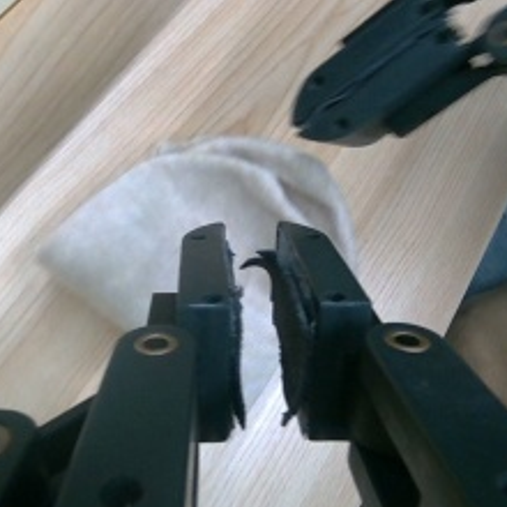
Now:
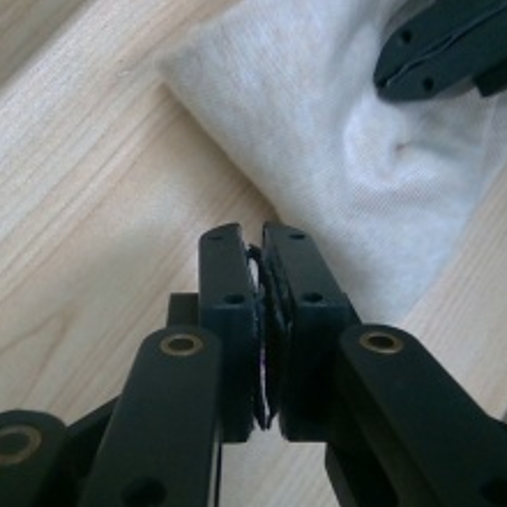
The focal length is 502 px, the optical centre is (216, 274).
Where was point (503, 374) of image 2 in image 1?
hidden
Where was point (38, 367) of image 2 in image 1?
out of view
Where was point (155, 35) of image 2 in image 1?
[58, 215]
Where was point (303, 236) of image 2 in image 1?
on the gripper
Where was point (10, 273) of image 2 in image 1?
out of view
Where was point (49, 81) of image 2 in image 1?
out of view
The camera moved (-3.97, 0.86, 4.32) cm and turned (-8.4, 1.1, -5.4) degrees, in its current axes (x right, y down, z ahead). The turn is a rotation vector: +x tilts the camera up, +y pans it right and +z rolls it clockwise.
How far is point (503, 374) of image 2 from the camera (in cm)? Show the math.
Match in image 1: hidden, so can't triangulate
Depth ≈ 15.8 cm
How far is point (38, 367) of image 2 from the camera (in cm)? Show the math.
Match in image 1: out of view, so can't triangulate
Depth ≈ 11.5 cm
